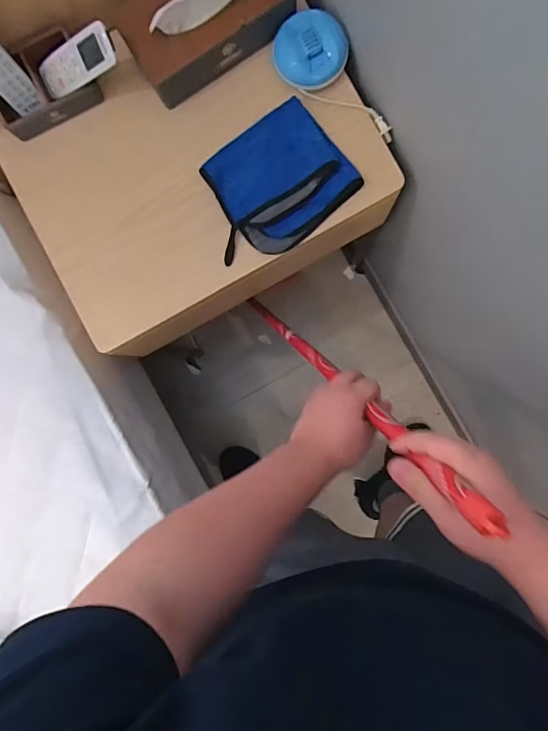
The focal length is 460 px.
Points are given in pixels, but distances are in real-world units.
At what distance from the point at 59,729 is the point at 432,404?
4.056 ft

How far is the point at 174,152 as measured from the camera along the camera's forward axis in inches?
28.88

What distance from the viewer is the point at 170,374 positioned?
132.5cm

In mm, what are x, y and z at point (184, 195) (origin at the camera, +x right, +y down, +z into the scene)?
(-139, -264, 722)

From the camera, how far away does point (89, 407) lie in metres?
0.813

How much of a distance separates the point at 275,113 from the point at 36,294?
51.4cm

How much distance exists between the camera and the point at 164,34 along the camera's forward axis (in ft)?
2.223

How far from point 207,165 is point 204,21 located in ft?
0.640

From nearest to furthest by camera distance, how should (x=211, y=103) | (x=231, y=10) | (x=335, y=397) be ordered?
(x=335, y=397)
(x=231, y=10)
(x=211, y=103)

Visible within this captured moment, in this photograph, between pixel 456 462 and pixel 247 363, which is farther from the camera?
pixel 247 363

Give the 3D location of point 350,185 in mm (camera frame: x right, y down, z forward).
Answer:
(118, -275, 710)

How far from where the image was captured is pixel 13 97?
2.322 ft

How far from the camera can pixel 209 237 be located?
72.2cm

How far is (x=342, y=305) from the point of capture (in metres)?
1.325

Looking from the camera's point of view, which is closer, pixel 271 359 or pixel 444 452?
pixel 444 452

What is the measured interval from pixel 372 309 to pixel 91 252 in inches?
32.36

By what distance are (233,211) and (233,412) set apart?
0.778 m

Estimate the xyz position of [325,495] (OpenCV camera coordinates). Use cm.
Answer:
(14.8, 37.6, 134.4)

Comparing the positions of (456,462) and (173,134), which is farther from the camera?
(173,134)

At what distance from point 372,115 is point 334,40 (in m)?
0.121

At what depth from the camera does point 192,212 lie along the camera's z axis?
72.0 centimetres

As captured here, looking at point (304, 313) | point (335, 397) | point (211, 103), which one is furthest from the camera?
point (304, 313)

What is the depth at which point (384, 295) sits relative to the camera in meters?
1.304
